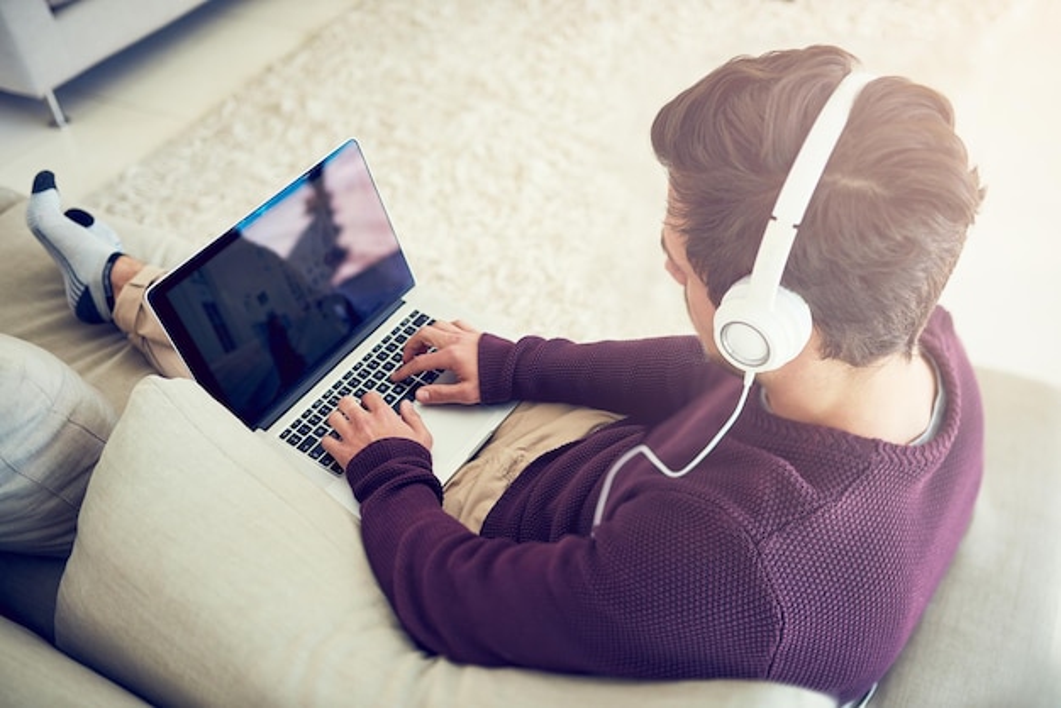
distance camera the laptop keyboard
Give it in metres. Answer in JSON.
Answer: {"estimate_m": 1.59}
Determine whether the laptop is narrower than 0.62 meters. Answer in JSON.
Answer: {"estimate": true}
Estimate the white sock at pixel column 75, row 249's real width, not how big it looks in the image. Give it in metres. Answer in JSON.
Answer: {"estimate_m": 0.08}
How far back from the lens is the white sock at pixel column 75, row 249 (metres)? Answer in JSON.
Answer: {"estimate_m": 1.69}
